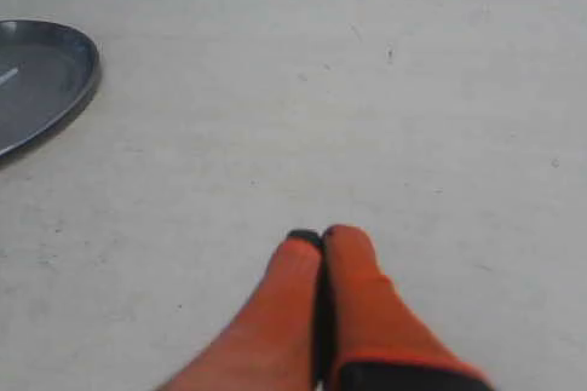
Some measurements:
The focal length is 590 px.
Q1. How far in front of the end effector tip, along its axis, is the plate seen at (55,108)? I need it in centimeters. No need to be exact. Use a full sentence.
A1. Moving straight along its axis, the tool tip reaches the level of the plate seen at (55,108) after 36 cm.

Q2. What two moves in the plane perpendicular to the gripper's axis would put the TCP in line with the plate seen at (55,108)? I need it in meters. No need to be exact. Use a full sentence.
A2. In the tool frame, pointing the fingers straight at the plate seen at (55,108) calls for a shift of 0.21 m left and 0.09 m down.

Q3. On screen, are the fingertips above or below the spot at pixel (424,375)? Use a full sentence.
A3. The fingertips appear above the spot at pixel (424,375) in the image.

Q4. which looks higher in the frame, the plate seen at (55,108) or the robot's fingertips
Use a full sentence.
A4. In the frame, the plate seen at (55,108) appears higher than the robot's fingertips.

